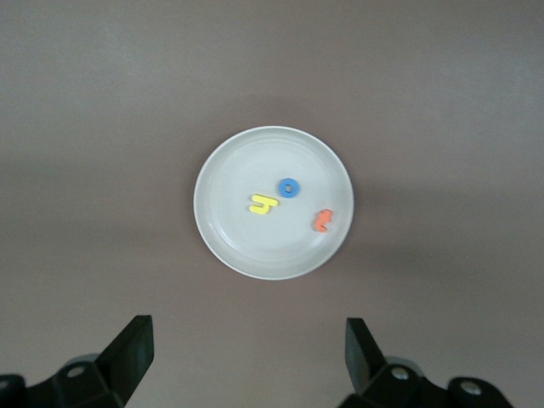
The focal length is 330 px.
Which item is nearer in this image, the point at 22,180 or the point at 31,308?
the point at 22,180

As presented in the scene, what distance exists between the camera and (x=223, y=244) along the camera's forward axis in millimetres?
439

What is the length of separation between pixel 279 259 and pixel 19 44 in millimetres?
413

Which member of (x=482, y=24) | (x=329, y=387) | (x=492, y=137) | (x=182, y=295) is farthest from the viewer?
(x=329, y=387)

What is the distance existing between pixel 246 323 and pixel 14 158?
38.4 centimetres

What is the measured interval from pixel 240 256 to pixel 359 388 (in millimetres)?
332

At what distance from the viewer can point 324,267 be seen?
46.0 centimetres

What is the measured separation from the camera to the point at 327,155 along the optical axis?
15.73 inches

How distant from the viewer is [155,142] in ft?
1.371

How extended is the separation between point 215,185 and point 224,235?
0.224 ft

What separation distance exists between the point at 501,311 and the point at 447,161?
0.244 m

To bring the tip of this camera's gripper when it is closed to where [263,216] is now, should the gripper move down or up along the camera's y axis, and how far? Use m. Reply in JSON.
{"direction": "up", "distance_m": 0.045}

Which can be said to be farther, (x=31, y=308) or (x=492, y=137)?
(x=31, y=308)

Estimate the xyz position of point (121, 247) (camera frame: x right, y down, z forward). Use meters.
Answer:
(-0.211, 0.059, 0.455)

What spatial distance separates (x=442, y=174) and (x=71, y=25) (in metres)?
0.491

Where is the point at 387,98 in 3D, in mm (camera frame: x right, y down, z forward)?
(139, -132, 402)

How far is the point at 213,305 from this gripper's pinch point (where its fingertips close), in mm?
334

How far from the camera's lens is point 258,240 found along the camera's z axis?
445 millimetres

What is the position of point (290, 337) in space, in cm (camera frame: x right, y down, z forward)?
(2.4, 19.6, 48.9)

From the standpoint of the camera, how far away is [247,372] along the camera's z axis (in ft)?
1.662

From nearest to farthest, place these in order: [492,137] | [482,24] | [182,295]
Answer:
[482,24], [492,137], [182,295]

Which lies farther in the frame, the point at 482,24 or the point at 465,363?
the point at 465,363

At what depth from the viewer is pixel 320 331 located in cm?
48.6

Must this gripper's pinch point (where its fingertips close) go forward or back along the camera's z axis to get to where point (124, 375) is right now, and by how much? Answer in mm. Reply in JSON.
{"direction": "back", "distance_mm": 44}

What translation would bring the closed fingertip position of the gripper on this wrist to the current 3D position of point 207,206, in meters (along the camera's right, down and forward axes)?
(-0.075, -0.059, 0.261)

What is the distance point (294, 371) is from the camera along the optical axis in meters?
0.505

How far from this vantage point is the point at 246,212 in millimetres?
435
